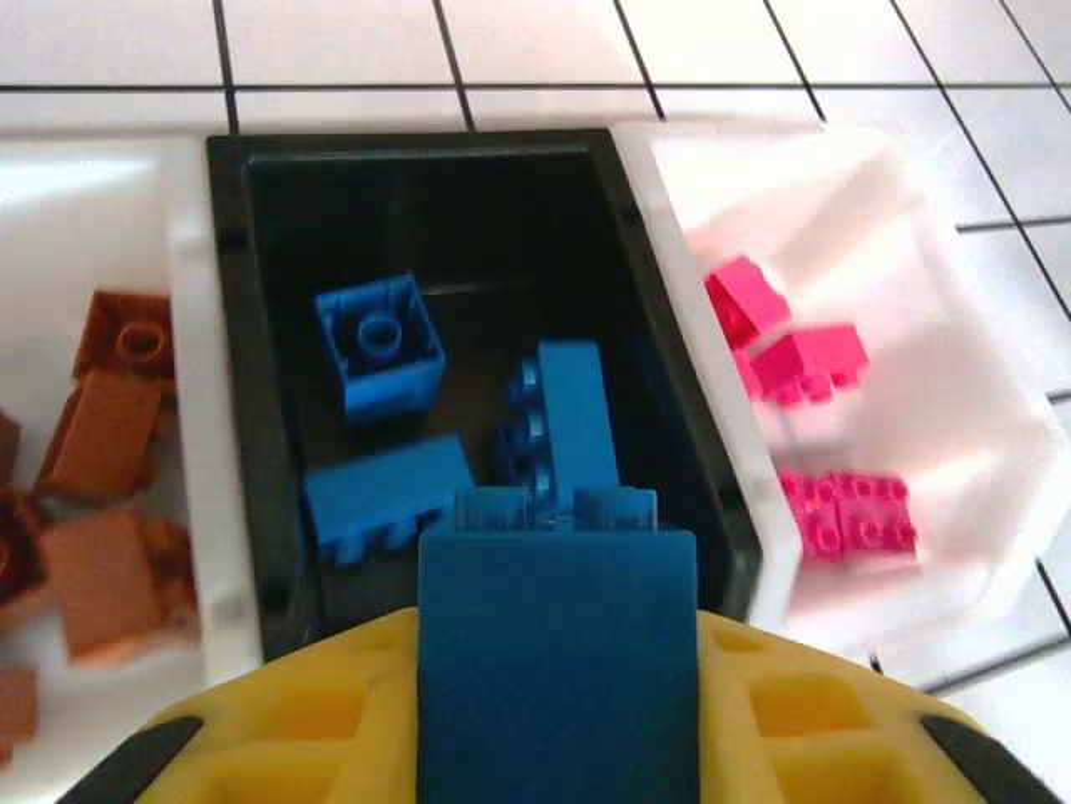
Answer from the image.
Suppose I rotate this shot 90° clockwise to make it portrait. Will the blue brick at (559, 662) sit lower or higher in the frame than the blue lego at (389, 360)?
lower
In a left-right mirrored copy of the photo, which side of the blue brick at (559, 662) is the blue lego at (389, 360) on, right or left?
right
